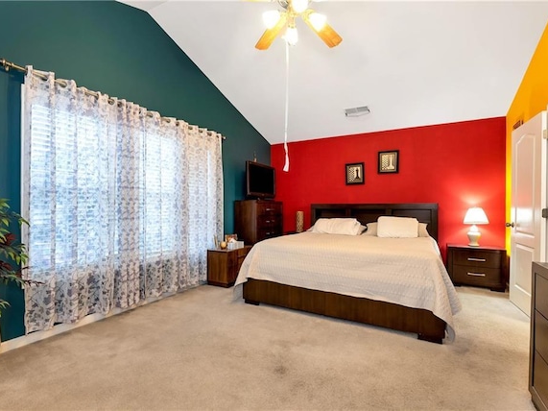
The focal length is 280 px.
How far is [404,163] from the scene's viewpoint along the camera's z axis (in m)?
4.54

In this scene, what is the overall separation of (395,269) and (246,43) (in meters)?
3.15

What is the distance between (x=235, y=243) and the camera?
13.5ft

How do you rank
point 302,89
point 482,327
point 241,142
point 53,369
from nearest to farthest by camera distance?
point 53,369, point 482,327, point 302,89, point 241,142

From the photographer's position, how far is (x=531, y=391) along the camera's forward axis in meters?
1.52

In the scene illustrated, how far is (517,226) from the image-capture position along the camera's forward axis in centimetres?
304

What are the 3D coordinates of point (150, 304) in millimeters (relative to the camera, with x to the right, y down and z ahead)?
(-1418, 1142, 3206)

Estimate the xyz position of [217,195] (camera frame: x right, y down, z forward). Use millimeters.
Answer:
(-861, -152, 4235)

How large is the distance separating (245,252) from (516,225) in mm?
3437

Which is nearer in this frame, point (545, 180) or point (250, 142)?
point (545, 180)

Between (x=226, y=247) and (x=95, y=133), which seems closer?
(x=95, y=133)

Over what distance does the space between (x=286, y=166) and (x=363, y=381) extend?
1811 mm

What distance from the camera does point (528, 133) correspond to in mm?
2832

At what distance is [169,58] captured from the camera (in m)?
3.63

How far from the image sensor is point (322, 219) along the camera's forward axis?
454cm

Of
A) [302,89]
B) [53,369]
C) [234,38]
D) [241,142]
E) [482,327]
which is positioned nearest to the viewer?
[53,369]

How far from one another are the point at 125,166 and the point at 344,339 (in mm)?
2725

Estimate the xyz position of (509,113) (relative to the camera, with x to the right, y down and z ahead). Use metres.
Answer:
(3.31, -1.29, 3.78)

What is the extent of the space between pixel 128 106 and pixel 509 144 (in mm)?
4965

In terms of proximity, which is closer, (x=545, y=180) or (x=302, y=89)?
(x=545, y=180)

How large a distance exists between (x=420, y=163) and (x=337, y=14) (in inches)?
105

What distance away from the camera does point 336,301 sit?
2.70 meters

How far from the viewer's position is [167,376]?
1830 mm
